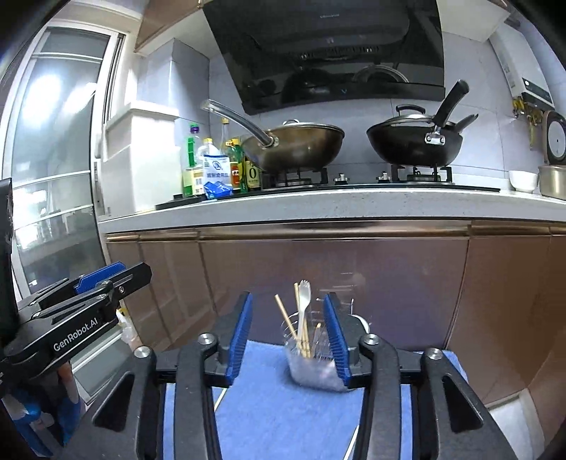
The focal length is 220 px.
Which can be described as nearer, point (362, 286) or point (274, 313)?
point (362, 286)

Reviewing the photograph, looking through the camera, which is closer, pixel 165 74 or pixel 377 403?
pixel 377 403

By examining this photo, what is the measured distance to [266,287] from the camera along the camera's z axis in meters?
0.44

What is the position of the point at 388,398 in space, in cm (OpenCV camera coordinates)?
(3.2, 4.9, 5.0)

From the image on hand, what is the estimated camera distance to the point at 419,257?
33.6 centimetres

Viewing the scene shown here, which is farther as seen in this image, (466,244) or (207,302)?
(207,302)

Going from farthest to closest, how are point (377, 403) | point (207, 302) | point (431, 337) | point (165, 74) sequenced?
point (165, 74)
point (207, 302)
point (431, 337)
point (377, 403)

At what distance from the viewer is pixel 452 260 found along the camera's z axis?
0.32 metres

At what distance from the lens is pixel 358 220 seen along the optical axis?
351mm

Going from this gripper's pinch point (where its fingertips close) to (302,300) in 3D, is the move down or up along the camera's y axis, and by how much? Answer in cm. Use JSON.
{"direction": "down", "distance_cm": 6.5}

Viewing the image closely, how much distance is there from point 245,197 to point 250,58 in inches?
26.08

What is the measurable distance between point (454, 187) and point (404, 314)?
0.28m

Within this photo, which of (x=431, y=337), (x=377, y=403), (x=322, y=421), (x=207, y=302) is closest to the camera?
(x=377, y=403)

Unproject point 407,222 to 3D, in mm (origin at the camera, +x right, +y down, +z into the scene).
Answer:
(200, -32, 326)

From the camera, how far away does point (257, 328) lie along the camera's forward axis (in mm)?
488

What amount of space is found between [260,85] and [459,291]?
96.3 cm

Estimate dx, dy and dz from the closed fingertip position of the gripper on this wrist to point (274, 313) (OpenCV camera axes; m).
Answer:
(-0.031, 0.121, 0.330)

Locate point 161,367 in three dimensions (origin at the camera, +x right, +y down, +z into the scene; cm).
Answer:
(-4.9, 4.9, 6.4)

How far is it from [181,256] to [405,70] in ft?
3.29

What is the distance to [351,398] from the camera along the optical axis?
0.997ft

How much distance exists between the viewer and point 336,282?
0.40 metres

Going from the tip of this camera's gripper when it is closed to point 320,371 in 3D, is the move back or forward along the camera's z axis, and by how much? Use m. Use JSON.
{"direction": "forward", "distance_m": 0.194}

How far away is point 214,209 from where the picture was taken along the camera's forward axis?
1.389 feet

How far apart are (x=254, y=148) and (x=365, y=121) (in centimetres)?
52.7

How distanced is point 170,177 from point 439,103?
44.27 inches

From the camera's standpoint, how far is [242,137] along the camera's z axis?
0.91 meters

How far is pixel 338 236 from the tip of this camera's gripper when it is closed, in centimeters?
25.9
